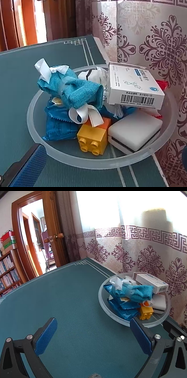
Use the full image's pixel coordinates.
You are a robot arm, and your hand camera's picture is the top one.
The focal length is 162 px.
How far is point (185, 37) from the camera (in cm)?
23.7
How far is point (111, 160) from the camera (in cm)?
15.4
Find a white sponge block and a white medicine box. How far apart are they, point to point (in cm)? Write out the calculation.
White sponge block: pixel (135, 129), depth ≈ 19.0 cm
White medicine box: pixel (134, 87), depth ≈ 17.8 cm
Offset in the image plane ≈ 5.0 cm
Depth offset = 19.0 - 17.8 = 1.2 cm
Total distance = √(offset in the image plane² + depth offset²) = √(5.0² + 1.2²) = 5.1 cm
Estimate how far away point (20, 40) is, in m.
1.429
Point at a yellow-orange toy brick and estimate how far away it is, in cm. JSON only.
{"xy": [93, 136], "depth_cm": 18.6}
